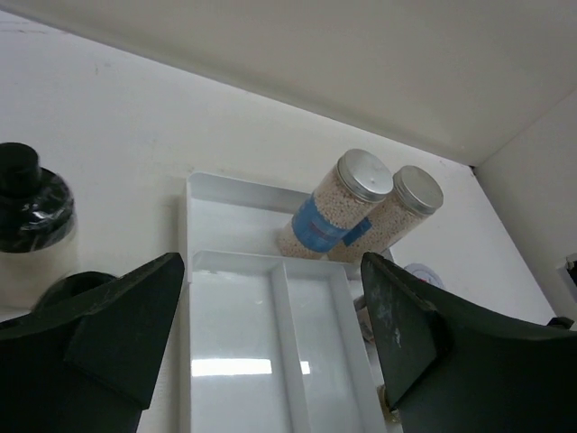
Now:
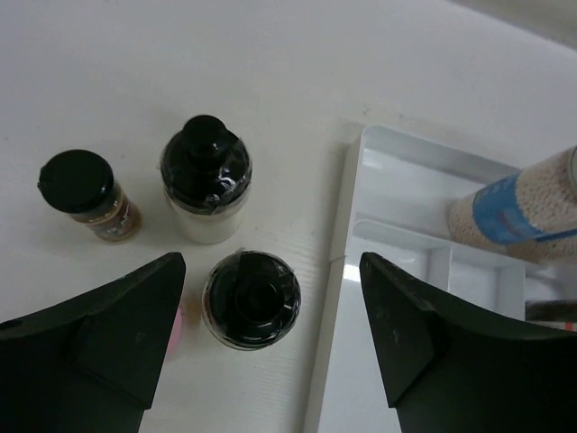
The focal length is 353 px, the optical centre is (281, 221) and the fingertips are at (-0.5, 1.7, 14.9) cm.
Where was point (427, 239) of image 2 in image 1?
[263, 258]
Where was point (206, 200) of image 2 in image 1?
[22, 230]
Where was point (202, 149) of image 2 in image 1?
[10, 170]
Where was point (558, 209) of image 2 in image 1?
[343, 205]
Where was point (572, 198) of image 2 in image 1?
[348, 194]
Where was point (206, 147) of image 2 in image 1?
[14, 169]
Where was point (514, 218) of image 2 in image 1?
[320, 224]
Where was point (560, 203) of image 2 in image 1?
[342, 200]
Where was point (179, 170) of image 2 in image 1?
out of view
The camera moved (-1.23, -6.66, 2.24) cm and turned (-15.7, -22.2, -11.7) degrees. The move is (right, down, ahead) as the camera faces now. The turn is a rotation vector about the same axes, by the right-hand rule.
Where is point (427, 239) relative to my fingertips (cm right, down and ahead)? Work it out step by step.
In image 1: (263, 258)
Lens distortion: small
With the camera's turn undone = (263, 258) rotated by (15.7, 22.2, 11.7) degrees = (408, 169)
Disparity in y = 169 - 239 = -70 px
Pixels from centre = 169 - 221 = -52 px
Depth = (focal length * move down - pixels from centre * move ahead) / disparity = (353 * (-6.66) - (-52) * 2.24) / (-70) = (-2350.98 - (-116.48)) / (-70) = -2234.5 / (-70) = 31.9 cm
Right of the camera = (x - centre x) * depth / focal length = (427 - 281) * 31.9 / 353 = 13.2 cm
Down from the camera = (y - centre y) * depth / focal length = (239 - 221) * 31.9 / 353 = 1.6 cm
From the fingertips = (right, down, depth) - fingertips = (13.2, 1.6, 31.9) - (-0.5, 1.7, 14.9) = (13.7, -0.1, 17.0) cm
Would the fingertips close on that exact spot? no
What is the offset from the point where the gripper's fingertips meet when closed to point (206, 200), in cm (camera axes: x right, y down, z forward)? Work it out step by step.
In image 1: (22, 230)
Lens distortion: small
With the camera's turn undone = (22, 230) rotated by (15.7, 22.2, 11.7) degrees = (198, 104)
Disparity in y = 104 - 200 = -96 px
Pixels from centre = 104 - 221 = -117 px
Depth = (focal length * move down - pixels from centre * move ahead) / disparity = (353 * (-6.66) - (-117) * 2.24) / (-96) = (-2350.98 - (-262.08)) / (-96) = -2088.9 / (-96) = 21.8 cm
Right of the camera = (x - centre x) * depth / focal length = (206 - 281) * 21.8 / 353 = -4.6 cm
Down from the camera = (y - centre y) * depth / focal length = (200 - 221) * 21.8 / 353 = -1.3 cm
From the fingertips = (right, down, depth) - fingertips = (-4.6, -1.3, 21.8) - (-0.5, 1.7, 14.9) = (-4.1, -3.0, 6.9) cm
Would the fingertips close on that exact spot? no
